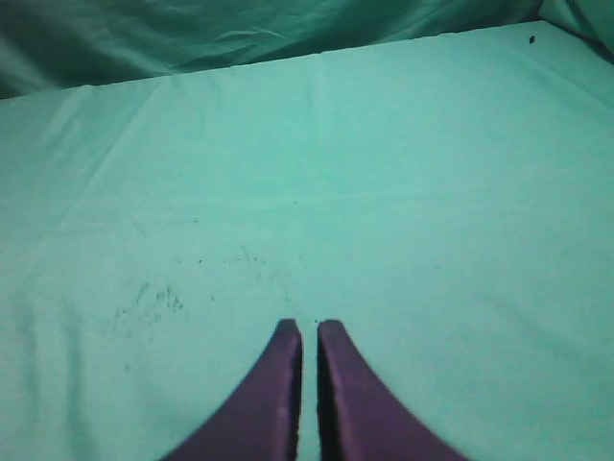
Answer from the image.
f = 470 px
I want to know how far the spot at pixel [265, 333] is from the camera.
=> The camera is 29.6 cm from the spot at pixel [265, 333].
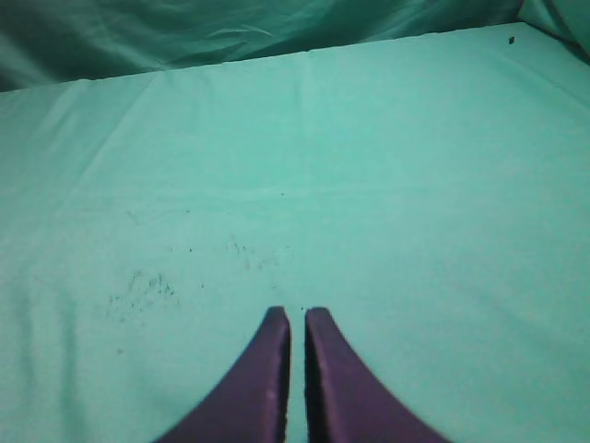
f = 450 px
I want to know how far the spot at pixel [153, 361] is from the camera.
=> The camera is 28.3 cm from the spot at pixel [153, 361].
